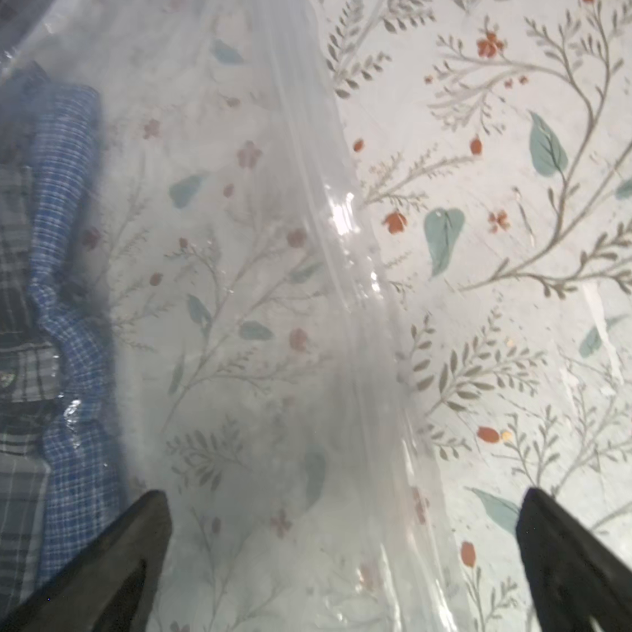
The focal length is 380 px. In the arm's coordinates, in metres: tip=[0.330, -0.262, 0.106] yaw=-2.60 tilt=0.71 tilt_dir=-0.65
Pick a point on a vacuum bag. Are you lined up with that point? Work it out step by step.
Vacuum bag: at (257, 322)
Where the gripper would land if lowered straight down: (398, 441)
Error right in the picture ≈ -0.077 m
Error up in the picture ≈ 0.056 m
Picture right, in the arm's axes = (cos(yaw), sin(yaw)) = (cos(-2.60), sin(-2.60)) = (-0.857, -0.516)
Picture up, in the arm's axes = (-sin(yaw), cos(yaw)) = (0.516, -0.857)
Move = error right × picture right + error up × picture up = -0.077 × (-0.857, -0.516) + 0.056 × (0.516, -0.857) = (0.095, -0.008) m
Target = tip + move = (0.330, -0.262) + (0.095, -0.008) = (0.425, -0.270) m
Distance to move = √(0.095² + (-0.008)²) = 0.095 m
Lined up (within 0.02 m)? 0.095 ≥ 0.02, so no
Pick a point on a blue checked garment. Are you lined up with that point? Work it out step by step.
Blue checked garment: at (66, 322)
Where the gripper would land if lowered straight down: (398, 441)
Error right in the picture ≈ -0.187 m
Error up in the picture ≈ 0.058 m
Picture right, in the arm's axes = (cos(yaw), sin(yaw)) = (cos(-2.60), sin(-2.60)) = (-0.857, -0.516)
Picture up, in the arm's axes = (-sin(yaw), cos(yaw)) = (0.516, -0.857)
Move = error right × picture right + error up × picture up = -0.187 × (-0.857, -0.516) + 0.058 × (0.516, -0.857) = (0.190, 0.047) m
Target = tip + move = (0.330, -0.262) + (0.190, 0.047) = (0.520, -0.215) m
Distance to move = √(0.190² + 0.047²) = 0.196 m
Lined up (within 0.02 m)? 0.196 ≥ 0.02, so no
